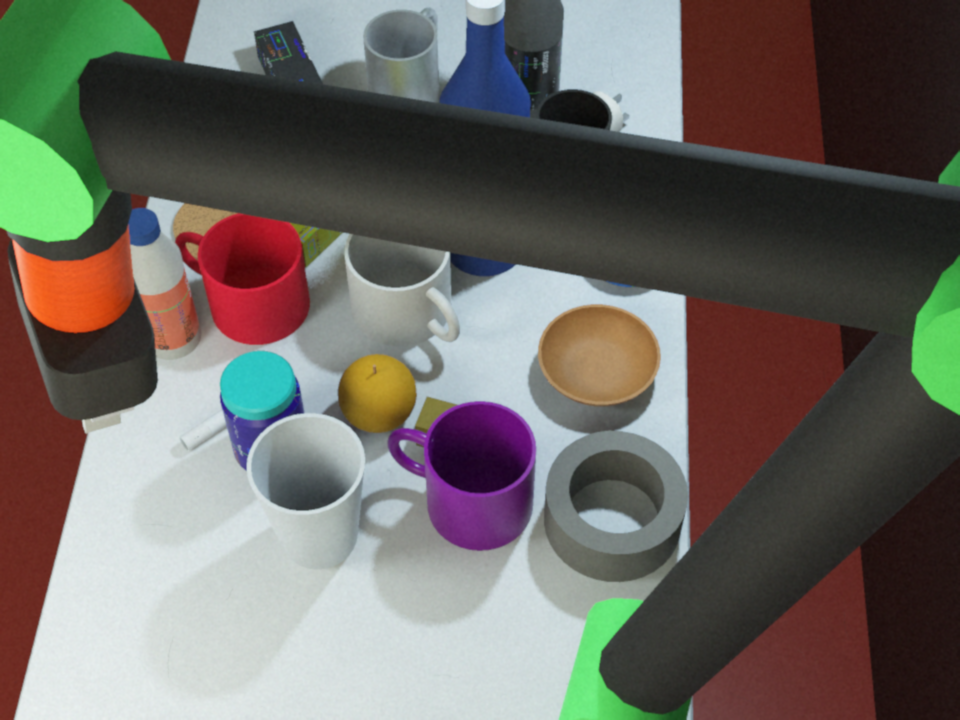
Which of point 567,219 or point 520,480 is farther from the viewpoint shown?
point 520,480

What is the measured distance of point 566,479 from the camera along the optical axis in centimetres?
118.2

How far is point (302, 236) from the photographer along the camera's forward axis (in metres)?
1.342

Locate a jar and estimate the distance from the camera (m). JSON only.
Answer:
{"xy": [257, 398], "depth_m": 1.161}

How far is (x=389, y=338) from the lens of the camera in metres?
1.307

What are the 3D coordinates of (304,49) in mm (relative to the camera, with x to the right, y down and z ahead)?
(-176, -311, 1481)

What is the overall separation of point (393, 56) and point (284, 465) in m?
0.507

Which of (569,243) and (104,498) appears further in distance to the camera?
(104,498)

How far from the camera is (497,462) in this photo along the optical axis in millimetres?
1242

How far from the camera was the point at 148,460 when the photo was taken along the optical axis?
1.249m

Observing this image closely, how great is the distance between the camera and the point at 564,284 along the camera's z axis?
4.450ft

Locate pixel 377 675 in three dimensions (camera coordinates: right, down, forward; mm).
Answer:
(-79, 243, 1137)

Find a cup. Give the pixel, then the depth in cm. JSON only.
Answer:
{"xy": [307, 481], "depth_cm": 119.7}

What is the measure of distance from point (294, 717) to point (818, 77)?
65.00 inches

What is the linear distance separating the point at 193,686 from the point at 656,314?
520mm

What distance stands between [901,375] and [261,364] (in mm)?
690

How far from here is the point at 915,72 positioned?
5.831 ft

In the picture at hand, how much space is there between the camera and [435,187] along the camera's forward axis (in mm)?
570

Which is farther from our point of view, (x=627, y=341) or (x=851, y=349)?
(x=851, y=349)
